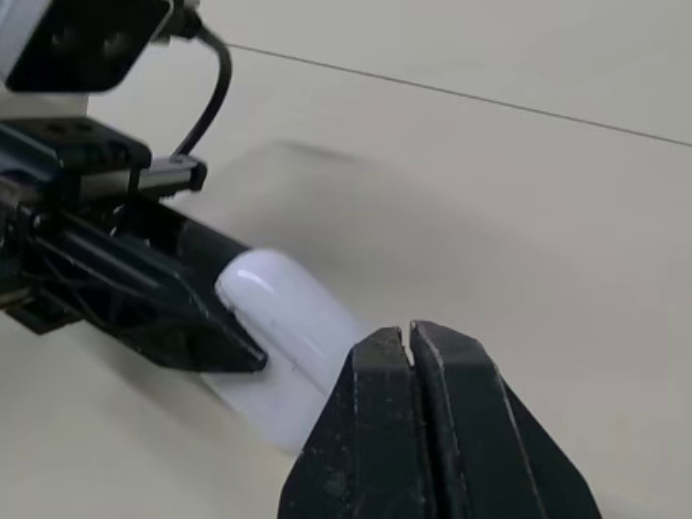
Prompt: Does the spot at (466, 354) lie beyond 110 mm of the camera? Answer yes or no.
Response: no

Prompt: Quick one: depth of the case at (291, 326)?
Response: 136 mm

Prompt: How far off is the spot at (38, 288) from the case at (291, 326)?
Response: 86 mm

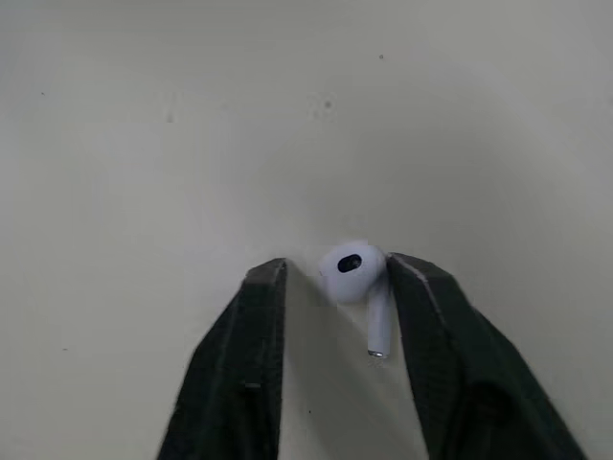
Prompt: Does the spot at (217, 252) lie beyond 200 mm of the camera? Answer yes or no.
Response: no

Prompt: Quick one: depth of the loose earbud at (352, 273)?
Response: 99 mm

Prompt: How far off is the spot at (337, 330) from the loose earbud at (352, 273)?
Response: 17 mm

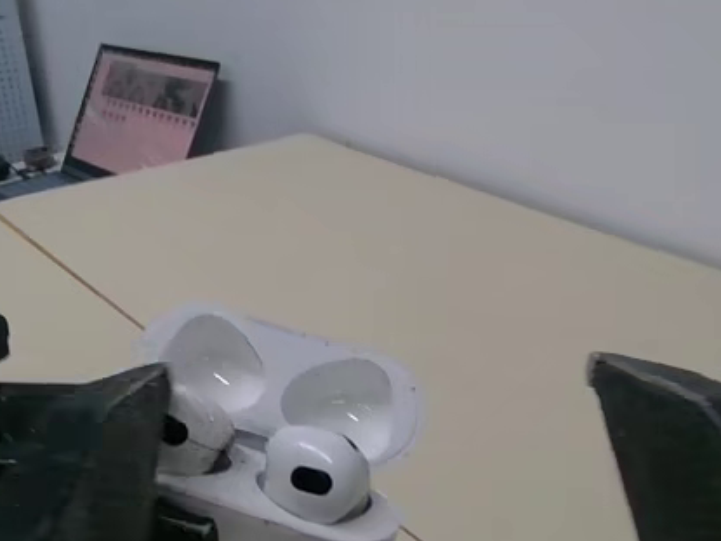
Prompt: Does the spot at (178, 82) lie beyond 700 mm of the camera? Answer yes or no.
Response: yes

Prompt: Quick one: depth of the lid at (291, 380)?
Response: 113 mm

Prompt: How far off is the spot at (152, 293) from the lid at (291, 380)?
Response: 429 mm

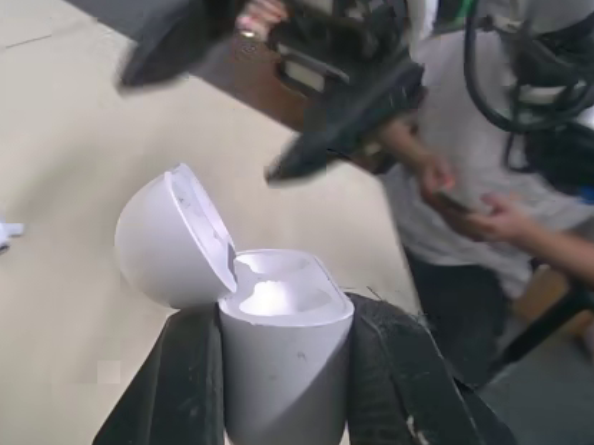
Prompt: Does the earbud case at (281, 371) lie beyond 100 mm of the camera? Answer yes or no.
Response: no

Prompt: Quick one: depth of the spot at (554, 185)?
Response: 344 mm

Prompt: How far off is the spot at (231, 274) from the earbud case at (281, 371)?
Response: 18 mm

